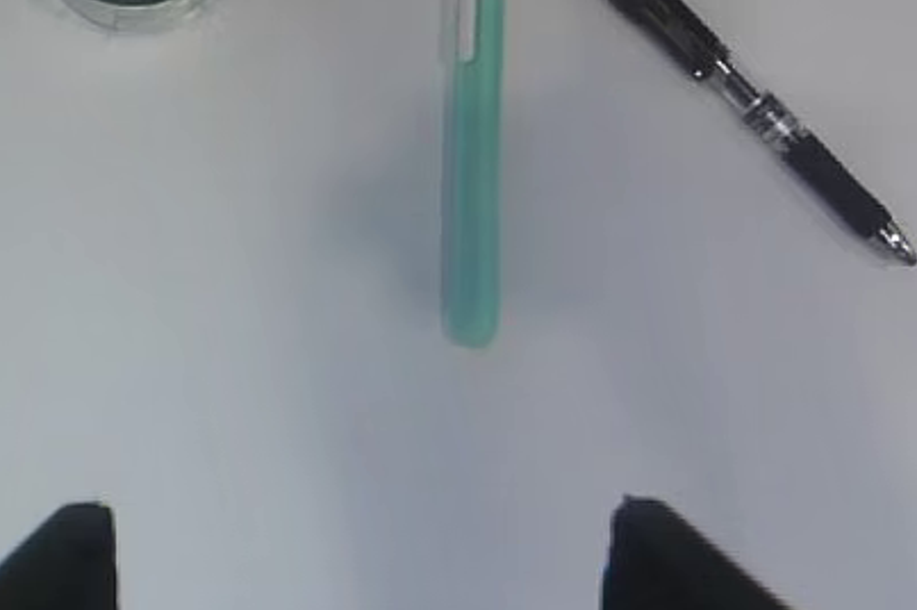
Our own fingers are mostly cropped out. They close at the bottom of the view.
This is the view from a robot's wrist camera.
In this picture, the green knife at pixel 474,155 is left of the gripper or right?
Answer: The green knife at pixel 474,155 is positioned to the gripper's right.
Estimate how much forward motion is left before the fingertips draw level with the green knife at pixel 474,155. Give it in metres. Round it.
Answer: Projected onto the approach axis, the distance from the fingertips to the green knife at pixel 474,155 comes to 0.25 metres.
